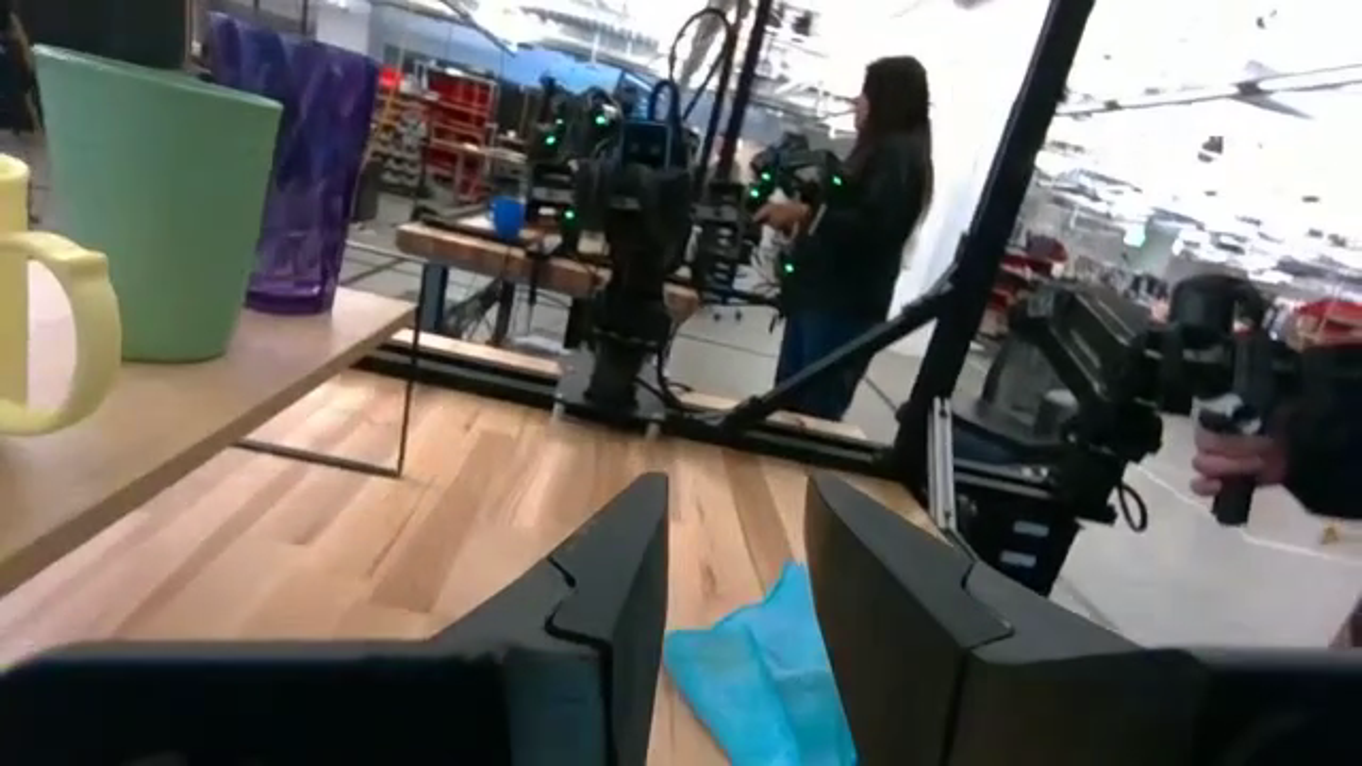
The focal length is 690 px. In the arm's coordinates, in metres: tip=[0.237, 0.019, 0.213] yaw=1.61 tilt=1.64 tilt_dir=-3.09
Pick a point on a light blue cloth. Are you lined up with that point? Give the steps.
Light blue cloth: pixel (750, 669)
Where the gripper would land if lowered straight down: below the picture
Offset right in the picture ~ 0.080 m
Offset up in the picture ~ 0.252 m
Picture right, in the arm's axes = (cos(yaw), sin(yaw)) = (cos(1.61), sin(1.61)) = (-0.039, 0.999)
Picture up, in the arm's axes = (-sin(yaw), cos(yaw)) = (-0.999, -0.039)
Move = offset right * picture right + offset up * picture up = 0.080 * (-0.039, 0.999) + 0.252 * (-0.999, -0.039) = (-0.255, 0.070) m
New position = tip + move = (0.237, 0.019) + (-0.255, 0.070) = (-0.018, 0.089) m
Distance to move = sqrt((-0.255)**2 + 0.070**2) = 0.264 m
Lined up (within 0.02 m)? 0.264 >= 0.02, so no
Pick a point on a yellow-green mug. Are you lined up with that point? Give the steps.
Yellow-green mug: pixel (77, 264)
Where the gripper would land if lowered straight down: below the picture
Offset right in the picture ~ -0.182 m
Offset up in the picture ~ 0.091 m
Picture right, in the arm's axes = (cos(yaw), sin(yaw)) = (cos(1.61), sin(1.61)) = (-0.039, 0.999)
Picture up, in the arm's axes = (-sin(yaw), cos(yaw)) = (-0.999, -0.039)
Move = offset right * picture right + offset up * picture up = -0.182 * (-0.039, 0.999) + 0.091 * (-0.999, -0.039) = (-0.084, -0.185) m
New position = tip + move = (0.237, 0.019) + (-0.084, -0.185) = (0.153, -0.166) m
Distance to move = sqrt((-0.084)**2 + (-0.185)**2) = 0.203 m
Lined up (within 0.02 m)? 0.203 >= 0.02, so no
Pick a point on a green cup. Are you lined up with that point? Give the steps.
Green cup: pixel (158, 137)
Where the gripper would land if lowered straight down: below the picture
Offset right in the picture ~ -0.237 m
Offset up in the picture ~ 0.195 m
Picture right, in the arm's axes = (cos(yaw), sin(yaw)) = (cos(1.61), sin(1.61)) = (-0.039, 0.999)
Picture up, in the arm's axes = (-sin(yaw), cos(yaw)) = (-0.999, -0.039)
Move = offset right * picture right + offset up * picture up = -0.237 * (-0.039, 0.999) + 0.195 * (-0.999, -0.039) = (-0.186, -0.244) m
New position = tip + move = (0.237, 0.019) + (-0.186, -0.244) = (0.051, -0.225) m
Distance to move = sqrt((-0.186)**2 + (-0.244)**2) = 0.307 m
Lined up (within 0.02 m)? 0.307 >= 0.02, so no
